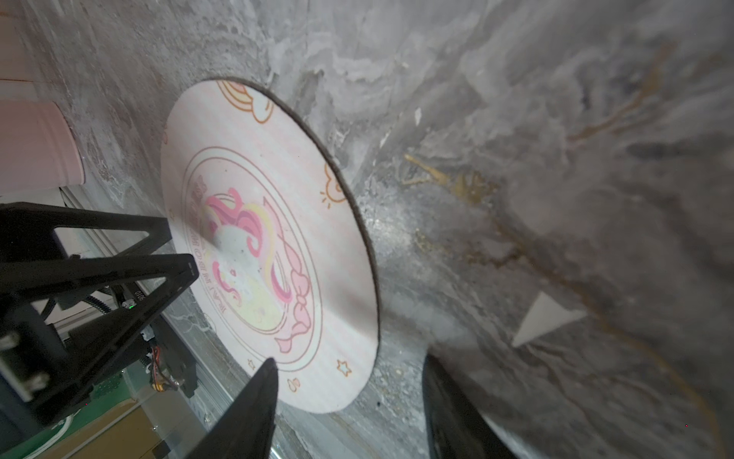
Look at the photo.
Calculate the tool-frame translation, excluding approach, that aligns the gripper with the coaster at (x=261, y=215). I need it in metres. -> left: 0.047 m / up: 0.036 m
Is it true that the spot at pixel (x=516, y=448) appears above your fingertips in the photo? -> no
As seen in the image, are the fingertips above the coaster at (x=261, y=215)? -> no
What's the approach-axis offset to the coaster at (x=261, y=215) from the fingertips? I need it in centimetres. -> 5.2 cm
